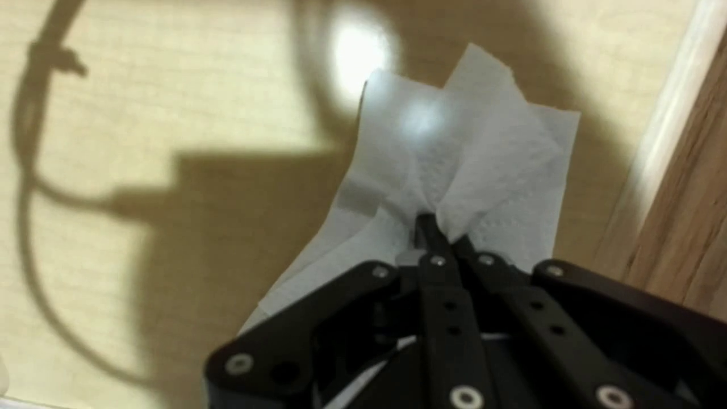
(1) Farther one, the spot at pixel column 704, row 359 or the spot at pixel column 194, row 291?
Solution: spot at pixel column 194, row 291
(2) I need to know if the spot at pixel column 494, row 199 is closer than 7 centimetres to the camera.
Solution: No.
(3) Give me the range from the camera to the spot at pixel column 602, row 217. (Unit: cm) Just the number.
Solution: 17.8
